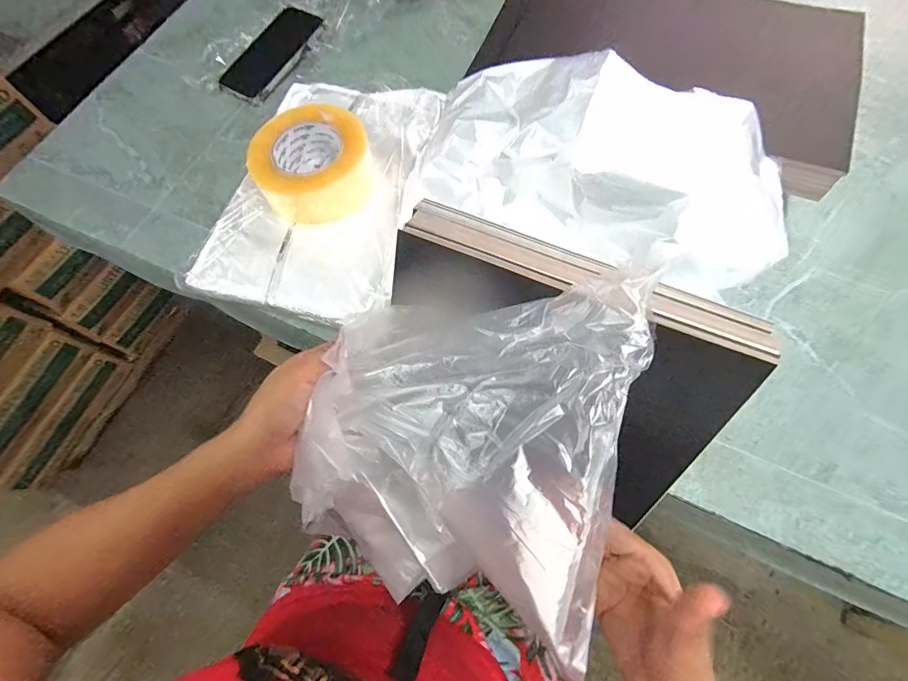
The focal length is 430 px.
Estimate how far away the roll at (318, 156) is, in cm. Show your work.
Edge pixels: (245, 163), (372, 164)
Physical size across the line of sight ≈ 14.6 cm
Size in pixels = √((372 − 245)² + (164 − 163)²) = 127 px
Depth = focal length × physical size / size in pixels = 430 × 14.6 / 127 = 49.4 cm
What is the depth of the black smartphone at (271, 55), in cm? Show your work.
Edge pixels: (311, 13), (236, 95)
Physical size across the line of sight ≈ 16.1 cm
Size in pixels = √((311 − 236)² + (95 − 13)²) = 111 px
Depth = focal length × physical size / size in pixels = 430 × 16.1 / 111 = 62.4 cm
